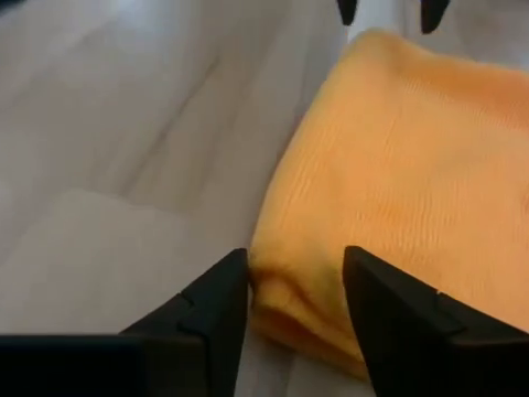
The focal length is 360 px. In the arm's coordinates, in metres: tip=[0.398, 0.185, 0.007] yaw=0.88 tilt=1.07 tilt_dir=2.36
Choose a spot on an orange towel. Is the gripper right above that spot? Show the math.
Orange towel: at (445, 189)
Going straight down, the gripper lands at: (295, 261)
Error right in the image ~ 0.073 m
Error up in the image ~ 0.048 m
Image right, in the arm's axes = (cos(yaw), sin(yaw)) = (cos(0.88), sin(0.88)) = (0.637, 0.771)
Image up, in the arm's axes = (-sin(yaw), cos(yaw)) = (-0.771, 0.637)
Move = error right * image right + error up * image up = 0.073 * (0.637, 0.771) + 0.048 * (-0.771, 0.637) = (0.009, 0.087) m
Target = tip + move = (0.398, 0.185) + (0.009, 0.087) = (0.407, 0.272) m
Distance to move = sqrt(0.009**2 + 0.087**2) = 0.087 m
Lined up (within 0.02 m)? 0.087 >= 0.02, so no
